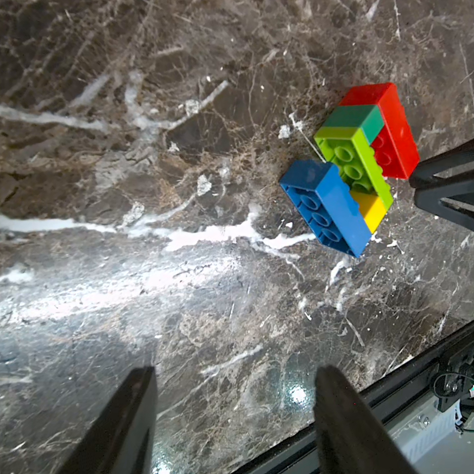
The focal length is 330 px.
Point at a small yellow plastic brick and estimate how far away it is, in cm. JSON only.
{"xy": [369, 201], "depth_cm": 22.2}
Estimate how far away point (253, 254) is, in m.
0.211
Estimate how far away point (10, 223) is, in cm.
13.6
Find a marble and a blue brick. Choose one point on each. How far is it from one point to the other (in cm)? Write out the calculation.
Marble: at (54, 79), depth ≈ 13.7 cm
Blue brick: at (315, 188), depth ≈ 18.9 cm
Gap in the image plane ≈ 12.7 cm
Depth gap = 18.9 - 13.7 = 5.2 cm
Total distance = sqrt(gap in the image plane^2 + depth gap^2) = sqrt(12.7^2 + 5.2^2) = 13.7 cm
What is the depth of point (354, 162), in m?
0.212
